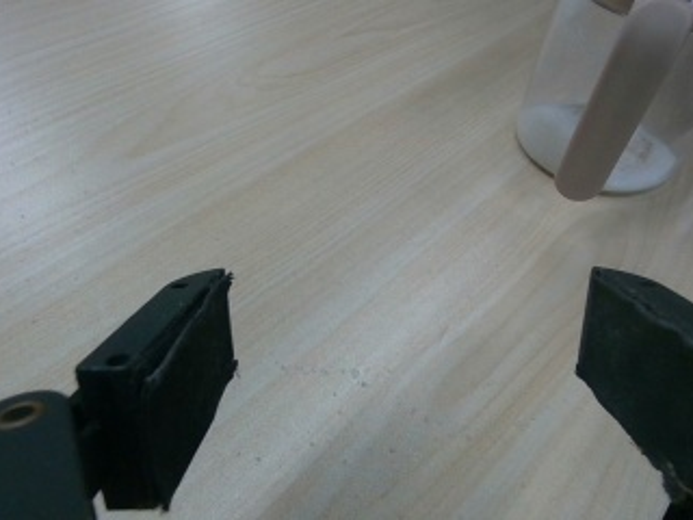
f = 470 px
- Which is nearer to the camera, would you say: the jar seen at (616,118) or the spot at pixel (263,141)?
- the jar seen at (616,118)
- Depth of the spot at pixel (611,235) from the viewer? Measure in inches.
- 7.7 inches
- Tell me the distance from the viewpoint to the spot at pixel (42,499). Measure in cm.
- 4.9 centimetres
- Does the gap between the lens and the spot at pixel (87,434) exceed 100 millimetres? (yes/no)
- no
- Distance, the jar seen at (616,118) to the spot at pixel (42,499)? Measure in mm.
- 174 millimetres
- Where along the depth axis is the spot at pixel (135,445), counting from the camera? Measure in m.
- 0.066 metres
